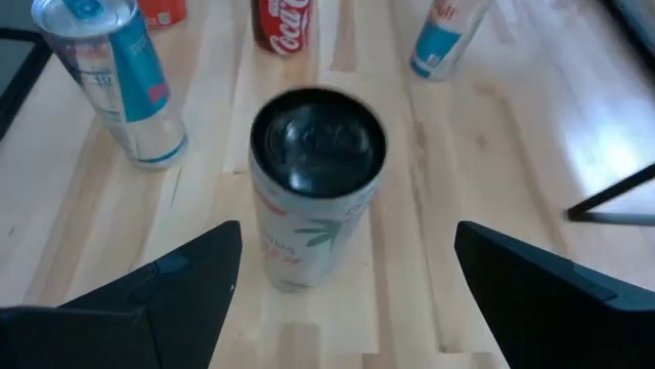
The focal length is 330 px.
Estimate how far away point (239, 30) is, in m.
0.39
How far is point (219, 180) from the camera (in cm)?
28.9
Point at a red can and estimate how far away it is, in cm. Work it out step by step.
Location: (280, 15)
Endpoints: (253, 27), (307, 27)
Size in pixels = 307 - 253 = 54 px
Physical size ~ 5.8 cm
Depth = focal length * physical size / size in pixels = 330 * 5.8 / 54 = 35.4 cm
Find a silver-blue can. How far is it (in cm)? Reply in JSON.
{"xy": [94, 30], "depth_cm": 17.8}
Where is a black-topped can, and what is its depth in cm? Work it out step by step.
Location: (317, 133)
Endpoints: (254, 190), (375, 190)
Size in pixels = 375 - 254 = 121 px
Physical size ~ 4.8 cm
Depth = focal length * physical size / size in pixels = 330 * 4.8 / 121 = 13.1 cm
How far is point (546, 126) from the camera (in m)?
0.37
